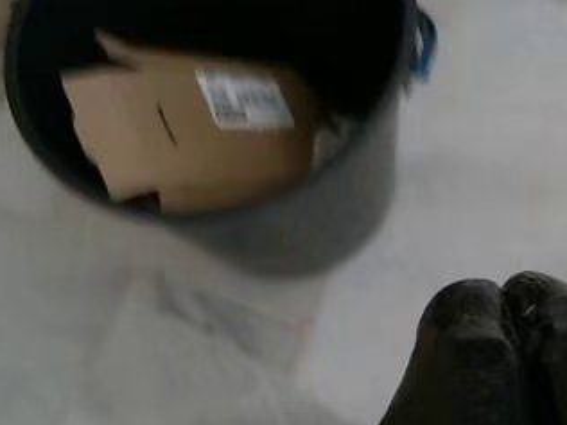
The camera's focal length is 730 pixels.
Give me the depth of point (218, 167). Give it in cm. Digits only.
62.4

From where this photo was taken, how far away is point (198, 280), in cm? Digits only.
78.3

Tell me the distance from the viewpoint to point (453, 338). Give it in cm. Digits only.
7.0

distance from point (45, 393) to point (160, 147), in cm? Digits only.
34.5

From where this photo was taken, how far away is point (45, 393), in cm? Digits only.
79.0

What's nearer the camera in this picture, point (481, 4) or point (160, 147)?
point (160, 147)

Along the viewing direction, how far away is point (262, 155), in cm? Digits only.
66.0

